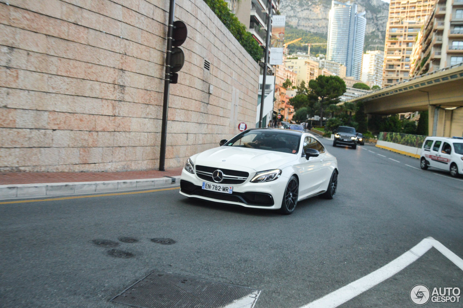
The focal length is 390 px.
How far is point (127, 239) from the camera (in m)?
4.328
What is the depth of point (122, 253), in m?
3.840
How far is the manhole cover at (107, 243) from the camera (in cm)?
414.1
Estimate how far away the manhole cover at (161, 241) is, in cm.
437.9
